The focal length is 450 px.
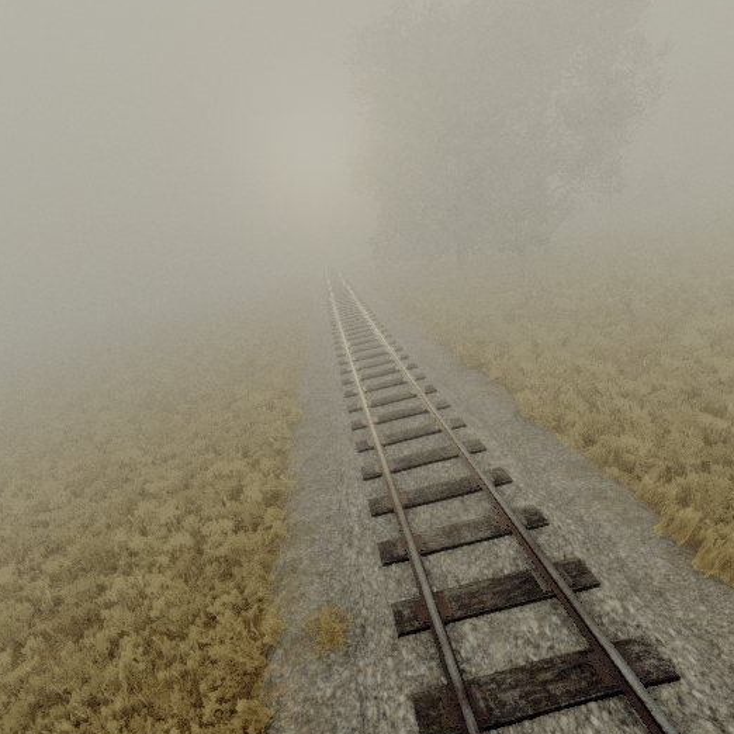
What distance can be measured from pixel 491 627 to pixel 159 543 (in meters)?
6.46

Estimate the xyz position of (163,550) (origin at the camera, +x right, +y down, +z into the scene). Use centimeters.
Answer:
(-390, 353, 832)

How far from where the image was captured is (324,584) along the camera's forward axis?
648 cm

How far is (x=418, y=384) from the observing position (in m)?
12.5

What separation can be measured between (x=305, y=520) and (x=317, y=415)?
16.6ft

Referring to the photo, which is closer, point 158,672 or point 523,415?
point 158,672

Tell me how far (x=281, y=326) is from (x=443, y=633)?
25469 mm

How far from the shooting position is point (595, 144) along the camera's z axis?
2897cm

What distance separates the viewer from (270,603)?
673 centimetres

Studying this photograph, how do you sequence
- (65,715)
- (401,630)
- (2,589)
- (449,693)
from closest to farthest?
(449,693)
(401,630)
(65,715)
(2,589)

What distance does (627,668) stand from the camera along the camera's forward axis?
4.15 metres

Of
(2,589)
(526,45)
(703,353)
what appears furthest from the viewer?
(526,45)

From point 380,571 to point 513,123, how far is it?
32.5 m

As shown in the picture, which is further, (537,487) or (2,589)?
(2,589)

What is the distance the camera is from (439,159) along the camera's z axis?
30.3m

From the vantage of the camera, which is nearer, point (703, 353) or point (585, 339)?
point (703, 353)

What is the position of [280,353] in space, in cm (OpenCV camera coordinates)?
(-427, -59, 2202)

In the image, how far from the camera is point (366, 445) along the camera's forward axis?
10.1m

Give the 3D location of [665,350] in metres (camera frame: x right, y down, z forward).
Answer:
(7.92, -0.39, 12.23)

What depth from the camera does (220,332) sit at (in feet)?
108

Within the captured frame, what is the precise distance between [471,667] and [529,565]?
1661mm
